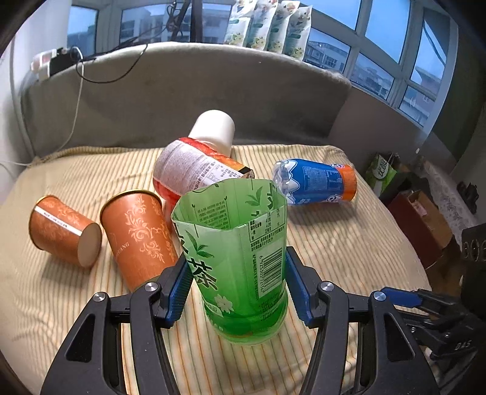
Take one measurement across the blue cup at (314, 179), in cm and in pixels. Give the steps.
Physical span ≈ 5.7 cm
Opposite edges: (314, 161), (314, 203)
Apparent span = 203 − 161 = 42 px
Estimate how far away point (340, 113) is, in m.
0.417
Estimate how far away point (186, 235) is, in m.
0.079
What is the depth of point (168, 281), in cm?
8.1
